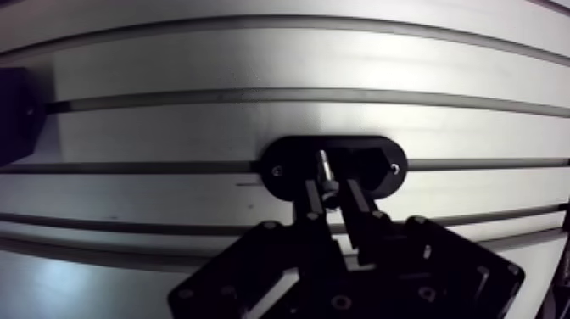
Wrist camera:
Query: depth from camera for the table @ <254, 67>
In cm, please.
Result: 20.9 cm.
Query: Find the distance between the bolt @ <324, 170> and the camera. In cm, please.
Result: 19.1 cm or so.
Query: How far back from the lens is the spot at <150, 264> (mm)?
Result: It's roughly 244 mm from the lens.
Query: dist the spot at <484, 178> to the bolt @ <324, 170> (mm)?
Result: I get 155 mm.
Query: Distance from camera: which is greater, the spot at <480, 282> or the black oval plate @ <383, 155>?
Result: Probably the black oval plate @ <383, 155>.
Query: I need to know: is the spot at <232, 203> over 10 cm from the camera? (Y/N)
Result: Y
